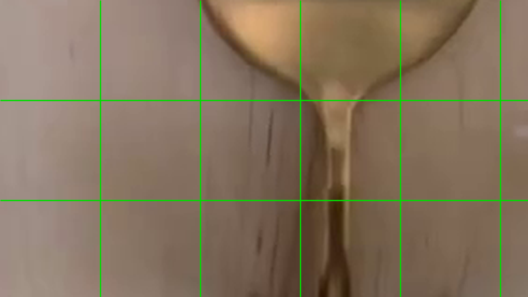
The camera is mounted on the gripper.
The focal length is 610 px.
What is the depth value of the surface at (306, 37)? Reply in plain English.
In camera coordinates, the surface at (306, 37) has a depth of 8.7 cm.
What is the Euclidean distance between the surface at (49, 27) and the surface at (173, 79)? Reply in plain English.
The segment joining the surface at (49, 27) and the surface at (173, 79) has a length of 2.0 cm.
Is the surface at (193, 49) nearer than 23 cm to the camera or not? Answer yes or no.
yes
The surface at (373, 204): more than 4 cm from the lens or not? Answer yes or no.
yes
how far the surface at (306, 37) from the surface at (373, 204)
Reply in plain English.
Measured point to point, the surface at (306, 37) and the surface at (373, 204) are 2.9 cm apart.
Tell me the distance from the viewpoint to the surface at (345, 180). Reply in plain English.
The camera sees the surface at (345, 180) at a depth of 9.6 cm.
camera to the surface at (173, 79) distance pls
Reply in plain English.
The surface at (173, 79) lies at roughly 9.5 cm from the camera.
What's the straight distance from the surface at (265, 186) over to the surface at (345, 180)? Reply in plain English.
A string stretched from the surface at (265, 186) to the surface at (345, 180) would measure 1.3 cm.
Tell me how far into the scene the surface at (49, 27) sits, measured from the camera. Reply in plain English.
The estimated depth of the surface at (49, 27) from the camera is 9.5 cm.
